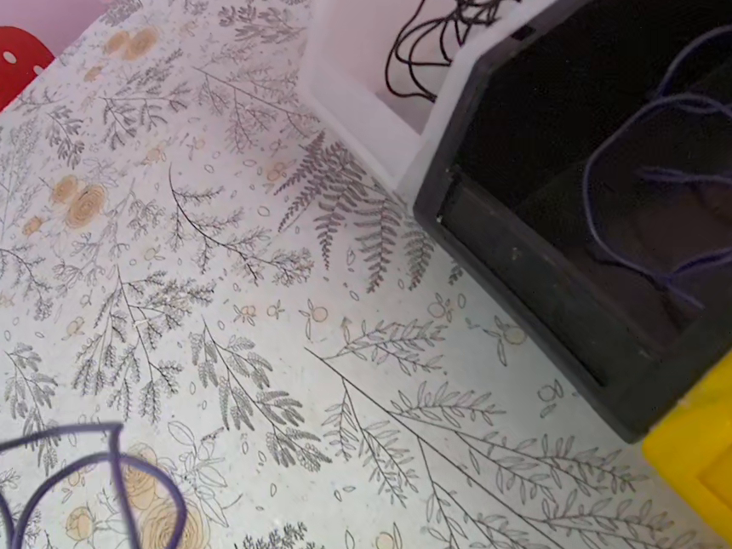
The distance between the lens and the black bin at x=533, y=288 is 9 in.
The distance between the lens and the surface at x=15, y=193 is 18 in.
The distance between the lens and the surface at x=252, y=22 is 18 in.
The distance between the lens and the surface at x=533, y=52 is 10 in.
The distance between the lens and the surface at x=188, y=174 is 15 in.
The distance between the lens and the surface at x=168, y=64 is 19 in.
